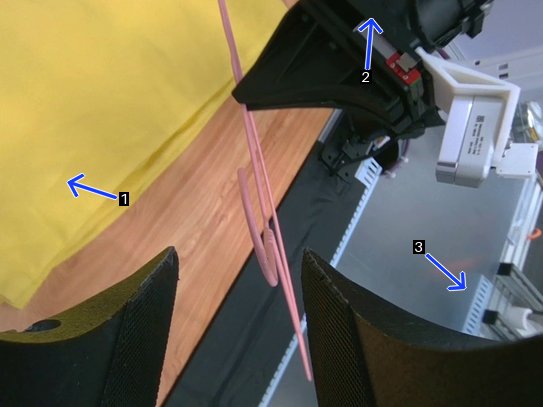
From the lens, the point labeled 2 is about 208 millimetres away.
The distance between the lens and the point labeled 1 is 335 millimetres.
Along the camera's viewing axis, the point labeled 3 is 716 millimetres out.
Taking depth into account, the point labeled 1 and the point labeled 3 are 694 millimetres apart.
